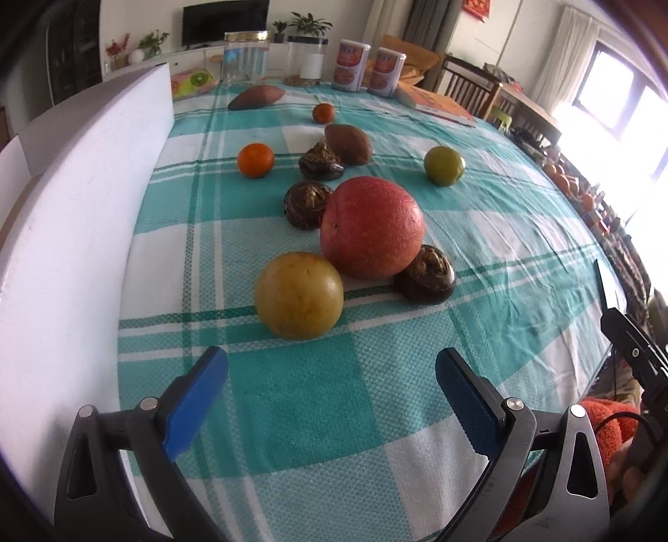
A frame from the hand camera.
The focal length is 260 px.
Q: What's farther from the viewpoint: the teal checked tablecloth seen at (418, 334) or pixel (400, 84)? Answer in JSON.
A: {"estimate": "pixel (400, 84)"}
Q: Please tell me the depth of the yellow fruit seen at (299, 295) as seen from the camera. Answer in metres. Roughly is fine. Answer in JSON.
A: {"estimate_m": 0.12}
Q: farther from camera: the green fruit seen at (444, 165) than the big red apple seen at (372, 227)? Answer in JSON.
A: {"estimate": true}
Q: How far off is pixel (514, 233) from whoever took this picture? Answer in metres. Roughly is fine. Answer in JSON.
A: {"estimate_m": 0.26}
